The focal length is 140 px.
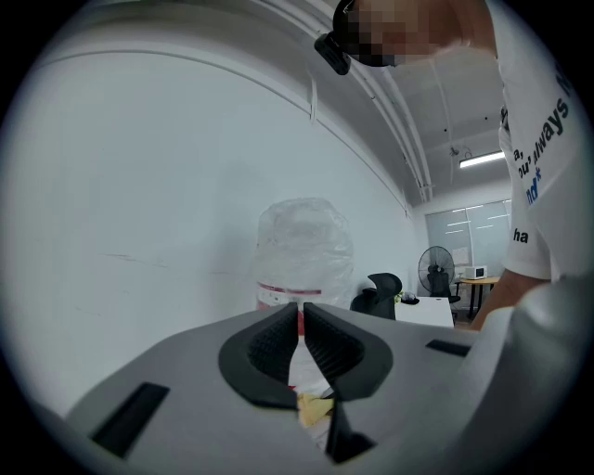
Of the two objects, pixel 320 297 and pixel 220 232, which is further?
pixel 220 232

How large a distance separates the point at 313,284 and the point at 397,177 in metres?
2.819

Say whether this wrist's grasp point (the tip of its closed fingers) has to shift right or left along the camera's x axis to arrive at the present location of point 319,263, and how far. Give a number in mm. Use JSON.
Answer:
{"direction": "right", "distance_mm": 34}

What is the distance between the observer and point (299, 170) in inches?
24.77

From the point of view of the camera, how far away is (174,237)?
1.027 ft

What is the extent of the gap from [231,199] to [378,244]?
115.5 centimetres

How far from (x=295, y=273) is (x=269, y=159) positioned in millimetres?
489

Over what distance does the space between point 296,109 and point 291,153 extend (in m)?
0.374

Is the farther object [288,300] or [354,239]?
[354,239]

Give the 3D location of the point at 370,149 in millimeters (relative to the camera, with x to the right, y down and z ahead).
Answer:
(853, -998, 1378)

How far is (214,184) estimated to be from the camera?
396 mm

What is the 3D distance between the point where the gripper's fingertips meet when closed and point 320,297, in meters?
0.173

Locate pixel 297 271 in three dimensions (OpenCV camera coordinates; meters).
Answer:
(0.000, 0.068, 0.258)

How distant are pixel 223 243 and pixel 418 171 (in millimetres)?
2935

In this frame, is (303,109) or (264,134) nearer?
(264,134)

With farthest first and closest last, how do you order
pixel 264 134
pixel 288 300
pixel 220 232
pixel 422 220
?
pixel 422 220 → pixel 264 134 → pixel 220 232 → pixel 288 300

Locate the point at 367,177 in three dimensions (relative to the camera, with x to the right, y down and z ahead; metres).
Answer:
(0.633, -0.526, 1.150)

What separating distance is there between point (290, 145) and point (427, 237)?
156.41 inches

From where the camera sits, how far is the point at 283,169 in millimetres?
572

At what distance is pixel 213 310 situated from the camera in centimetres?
34.7

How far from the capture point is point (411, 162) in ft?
5.519

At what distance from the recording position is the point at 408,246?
6.734 feet

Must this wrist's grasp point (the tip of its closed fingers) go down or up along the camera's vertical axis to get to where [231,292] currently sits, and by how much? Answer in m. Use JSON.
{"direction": "down", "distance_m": 0.125}

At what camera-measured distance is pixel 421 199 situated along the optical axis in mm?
2776

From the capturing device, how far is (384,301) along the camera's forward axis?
2.792ft

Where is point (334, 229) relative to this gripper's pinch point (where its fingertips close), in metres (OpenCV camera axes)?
(0.066, -0.065, 0.167)

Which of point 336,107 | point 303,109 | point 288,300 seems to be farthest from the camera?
point 336,107
